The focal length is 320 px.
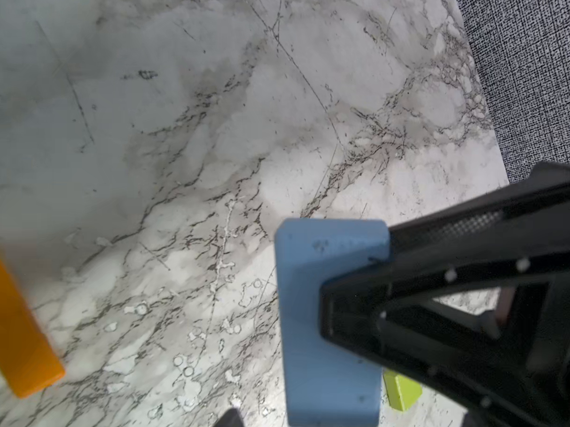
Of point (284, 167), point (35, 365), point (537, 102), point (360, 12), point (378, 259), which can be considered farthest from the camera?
point (537, 102)

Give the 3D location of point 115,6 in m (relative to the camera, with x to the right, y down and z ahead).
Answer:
(-0.085, -0.101, 0.202)

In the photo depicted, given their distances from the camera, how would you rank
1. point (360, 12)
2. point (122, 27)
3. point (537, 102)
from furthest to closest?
point (537, 102) → point (360, 12) → point (122, 27)

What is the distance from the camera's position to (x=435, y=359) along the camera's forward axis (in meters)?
0.072

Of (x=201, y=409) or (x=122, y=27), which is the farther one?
(x=122, y=27)

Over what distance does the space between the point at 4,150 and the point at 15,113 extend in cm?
1.6

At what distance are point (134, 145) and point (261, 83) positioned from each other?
0.095 meters

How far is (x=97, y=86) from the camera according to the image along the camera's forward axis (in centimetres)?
18.9

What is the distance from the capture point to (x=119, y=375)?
167 mm

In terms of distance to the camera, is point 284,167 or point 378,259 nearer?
point 378,259

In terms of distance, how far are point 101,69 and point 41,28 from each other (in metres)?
0.024

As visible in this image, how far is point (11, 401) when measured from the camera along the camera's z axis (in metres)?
0.149

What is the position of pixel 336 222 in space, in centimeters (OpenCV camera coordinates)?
(1.4, 0.2, 8.0)

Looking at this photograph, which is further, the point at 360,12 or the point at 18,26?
the point at 360,12

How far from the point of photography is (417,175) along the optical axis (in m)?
0.322

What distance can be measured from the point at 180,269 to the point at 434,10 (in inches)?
16.59

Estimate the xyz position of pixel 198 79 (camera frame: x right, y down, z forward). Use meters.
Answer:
(-0.049, -0.075, 0.217)

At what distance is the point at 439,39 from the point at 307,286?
431 millimetres

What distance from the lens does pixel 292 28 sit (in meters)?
0.264

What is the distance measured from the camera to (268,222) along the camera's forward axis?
0.223 meters

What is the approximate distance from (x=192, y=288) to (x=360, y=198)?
153 mm

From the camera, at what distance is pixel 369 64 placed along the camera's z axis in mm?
308

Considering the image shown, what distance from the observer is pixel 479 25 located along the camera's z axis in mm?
482
